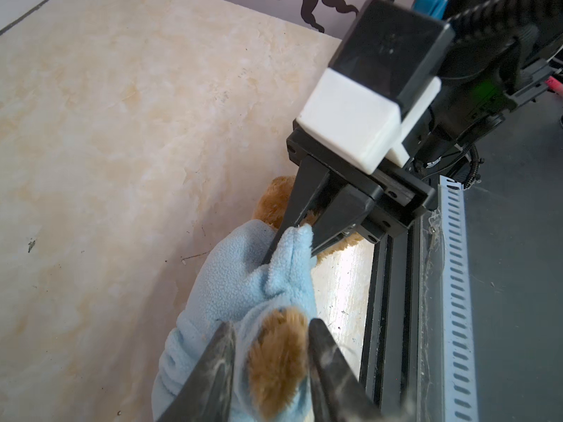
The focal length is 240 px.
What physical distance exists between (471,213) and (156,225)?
464 millimetres

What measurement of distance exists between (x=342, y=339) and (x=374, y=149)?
0.869 feet

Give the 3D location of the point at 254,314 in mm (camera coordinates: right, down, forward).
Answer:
(-15, 53, 131)

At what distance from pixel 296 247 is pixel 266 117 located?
311 millimetres

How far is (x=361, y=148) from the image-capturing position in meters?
0.080

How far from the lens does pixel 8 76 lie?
349 millimetres

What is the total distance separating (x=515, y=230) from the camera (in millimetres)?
384

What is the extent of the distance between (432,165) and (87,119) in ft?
1.800

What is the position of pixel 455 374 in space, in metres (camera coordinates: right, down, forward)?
(0.199, 0.176, 0.291)

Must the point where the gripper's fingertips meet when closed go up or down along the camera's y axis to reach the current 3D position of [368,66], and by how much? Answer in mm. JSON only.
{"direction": "up", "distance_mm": 91}

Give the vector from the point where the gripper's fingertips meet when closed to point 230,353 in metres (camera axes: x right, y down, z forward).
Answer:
(-0.013, 0.001, -0.010)

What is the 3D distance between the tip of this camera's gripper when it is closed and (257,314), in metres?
0.034

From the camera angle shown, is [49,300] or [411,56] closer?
[411,56]

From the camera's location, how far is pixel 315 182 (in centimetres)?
15.3

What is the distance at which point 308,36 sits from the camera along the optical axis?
0.503 metres

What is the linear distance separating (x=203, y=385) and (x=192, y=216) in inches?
10.69

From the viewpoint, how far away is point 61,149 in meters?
0.318

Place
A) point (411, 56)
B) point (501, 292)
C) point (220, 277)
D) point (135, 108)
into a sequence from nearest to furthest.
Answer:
point (411, 56) < point (220, 277) < point (501, 292) < point (135, 108)

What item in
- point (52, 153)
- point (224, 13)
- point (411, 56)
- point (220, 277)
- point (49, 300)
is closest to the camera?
point (411, 56)

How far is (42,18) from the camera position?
408mm

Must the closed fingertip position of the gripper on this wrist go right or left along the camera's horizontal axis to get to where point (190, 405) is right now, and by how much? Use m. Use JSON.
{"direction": "left", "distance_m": 0.016}

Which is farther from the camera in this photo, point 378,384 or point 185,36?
point 185,36

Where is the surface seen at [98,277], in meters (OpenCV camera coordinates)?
(-0.215, 0.072, 0.268)

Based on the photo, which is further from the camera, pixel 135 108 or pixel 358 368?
pixel 135 108

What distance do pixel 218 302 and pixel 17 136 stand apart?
40.8 cm

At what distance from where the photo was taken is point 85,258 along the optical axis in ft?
0.894

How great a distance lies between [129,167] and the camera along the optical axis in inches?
12.76
